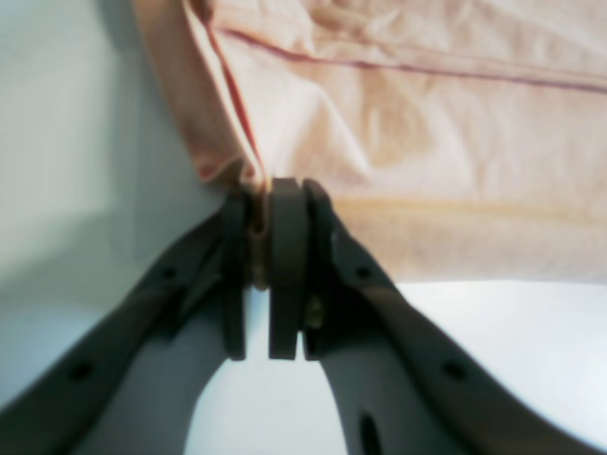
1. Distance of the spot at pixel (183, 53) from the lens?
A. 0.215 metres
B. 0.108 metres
B.
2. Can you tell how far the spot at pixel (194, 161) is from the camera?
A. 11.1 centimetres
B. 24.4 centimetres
A.
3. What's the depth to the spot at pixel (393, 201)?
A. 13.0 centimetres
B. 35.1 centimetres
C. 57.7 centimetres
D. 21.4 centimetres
A.
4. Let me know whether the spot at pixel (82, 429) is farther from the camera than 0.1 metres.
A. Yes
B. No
B.
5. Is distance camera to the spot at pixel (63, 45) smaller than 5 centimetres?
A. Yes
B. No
B.
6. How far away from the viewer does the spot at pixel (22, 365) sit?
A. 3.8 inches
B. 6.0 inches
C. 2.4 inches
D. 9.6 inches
A.
